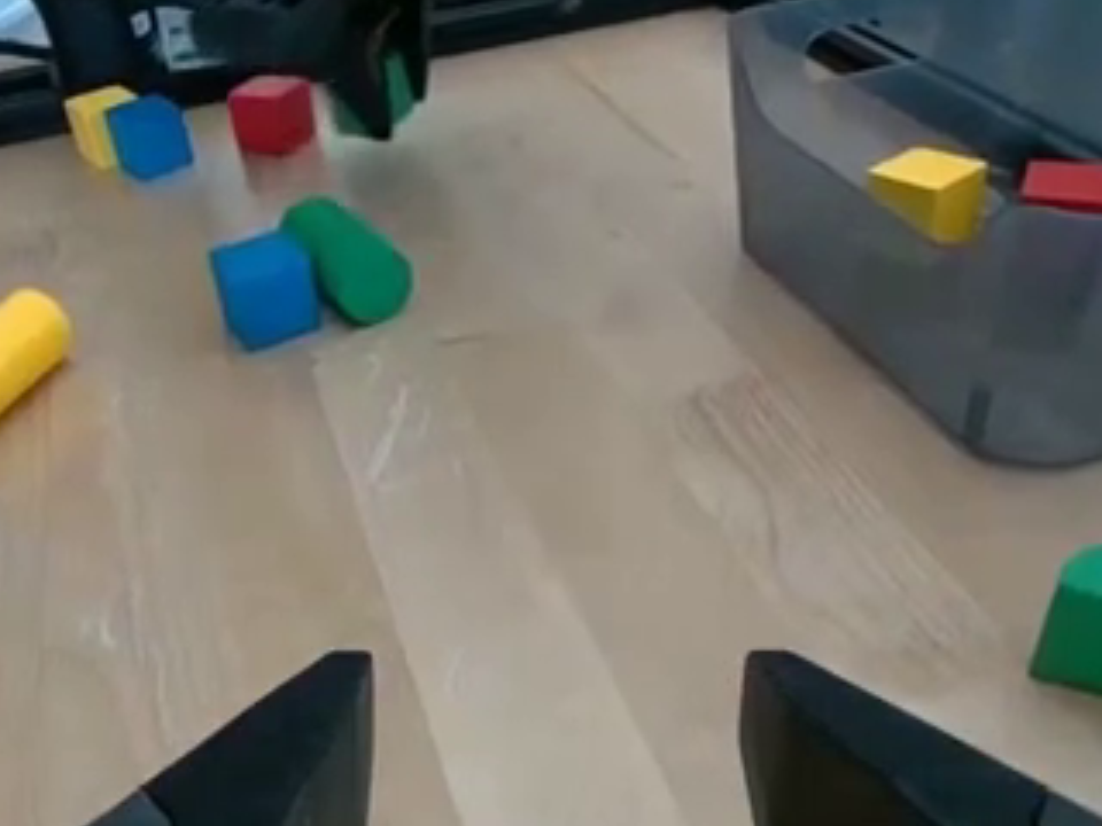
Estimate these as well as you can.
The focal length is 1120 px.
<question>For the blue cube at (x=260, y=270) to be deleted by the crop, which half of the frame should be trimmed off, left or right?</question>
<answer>left</answer>
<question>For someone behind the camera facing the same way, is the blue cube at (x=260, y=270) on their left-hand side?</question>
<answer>yes</answer>
